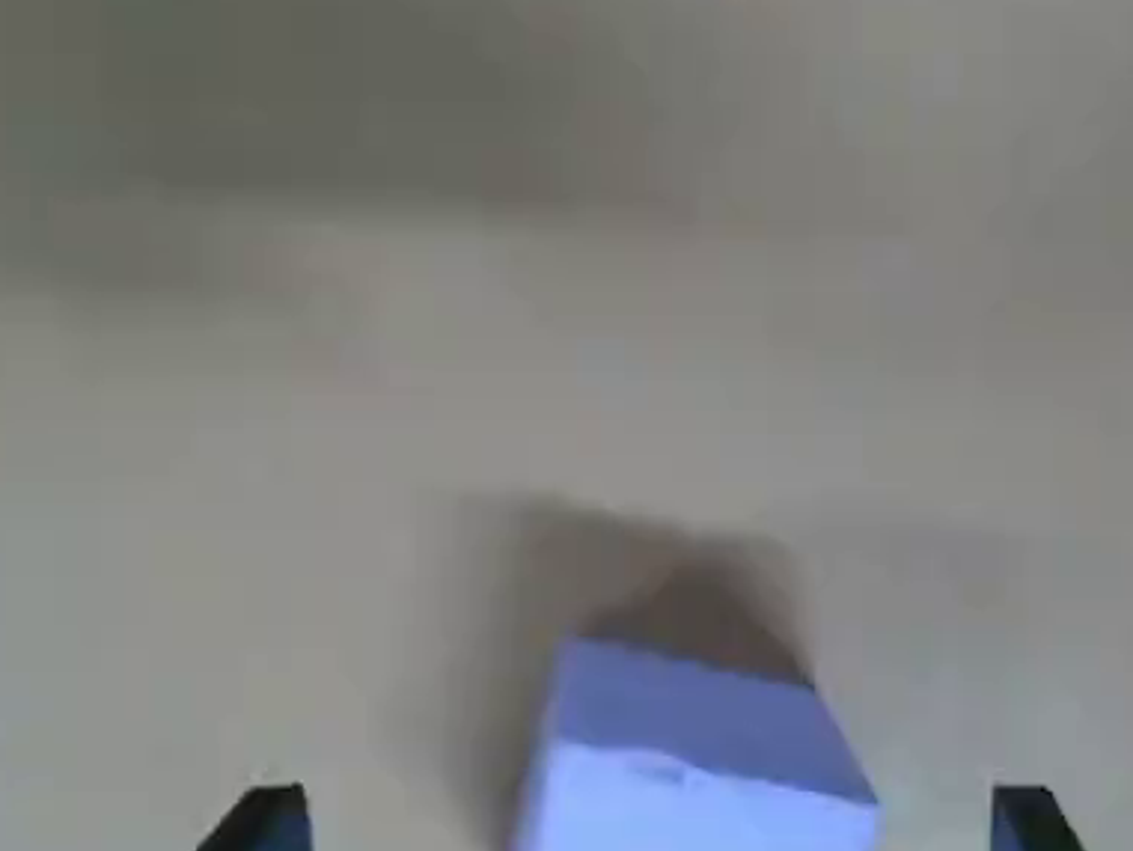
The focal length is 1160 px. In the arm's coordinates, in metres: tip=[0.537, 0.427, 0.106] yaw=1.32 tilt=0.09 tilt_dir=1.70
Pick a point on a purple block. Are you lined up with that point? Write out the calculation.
Purple block: at (697, 831)
Spot straight below the gripper: (647, 604)
Offset right in the picture ≈ 0.007 m
Offset up in the picture ≈ -0.023 m
Picture right, in the arm's axes = (cos(yaw), sin(yaw)) = (cos(1.32), sin(1.32)) = (0.248, 0.969)
Picture up, in the arm's axes = (-sin(yaw), cos(yaw)) = (-0.969, 0.248)
Move = offset right * picture right + offset up * picture up = 0.007 * (0.248, 0.969) + (-0.023) * (-0.969, 0.248) = (0.024, 0.001) m
New position = tip + move = (0.537, 0.427) + (0.024, 0.001) = (0.561, 0.428) m
Distance to move = sqrt(0.024^2 + 0.001^2) = 0.024 m
Lined up (within 0.02 m)? 0.024 >= 0.02, so no
